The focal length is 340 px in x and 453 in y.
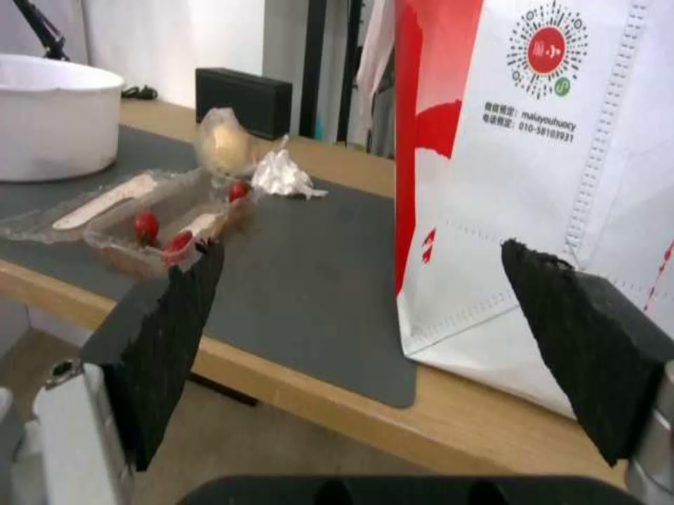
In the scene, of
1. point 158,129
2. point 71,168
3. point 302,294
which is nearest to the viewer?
point 302,294

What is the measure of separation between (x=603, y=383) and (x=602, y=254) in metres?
0.18

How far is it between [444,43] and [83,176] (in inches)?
19.00

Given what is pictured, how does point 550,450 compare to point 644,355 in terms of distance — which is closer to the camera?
point 644,355

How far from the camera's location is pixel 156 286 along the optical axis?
0.295 ft

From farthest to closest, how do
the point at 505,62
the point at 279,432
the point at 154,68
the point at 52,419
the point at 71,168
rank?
the point at 279,432 > the point at 154,68 > the point at 71,168 > the point at 505,62 > the point at 52,419

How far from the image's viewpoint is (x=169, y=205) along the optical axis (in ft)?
1.35

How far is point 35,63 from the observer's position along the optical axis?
0.54m

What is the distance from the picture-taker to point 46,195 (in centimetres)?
41.1

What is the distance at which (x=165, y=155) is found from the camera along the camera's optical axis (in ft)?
1.93

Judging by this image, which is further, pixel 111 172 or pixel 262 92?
pixel 262 92

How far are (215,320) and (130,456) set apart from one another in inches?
9.12

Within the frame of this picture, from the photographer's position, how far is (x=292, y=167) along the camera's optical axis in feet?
1.82

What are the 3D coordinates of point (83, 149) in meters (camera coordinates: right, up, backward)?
(-0.341, 0.104, -0.453)

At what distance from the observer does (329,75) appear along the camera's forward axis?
4.505 feet

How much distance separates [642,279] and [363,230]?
318mm

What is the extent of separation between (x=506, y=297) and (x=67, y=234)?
1.354ft

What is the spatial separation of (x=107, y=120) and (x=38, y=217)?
0.505 ft

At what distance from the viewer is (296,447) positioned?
3.887ft

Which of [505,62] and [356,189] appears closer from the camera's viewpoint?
[505,62]

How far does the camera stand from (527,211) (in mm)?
237

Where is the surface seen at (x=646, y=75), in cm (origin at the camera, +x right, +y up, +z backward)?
(18.4, 7.9, -20.1)

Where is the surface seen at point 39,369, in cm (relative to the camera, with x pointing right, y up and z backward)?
(-108.1, -31.7, -122.7)
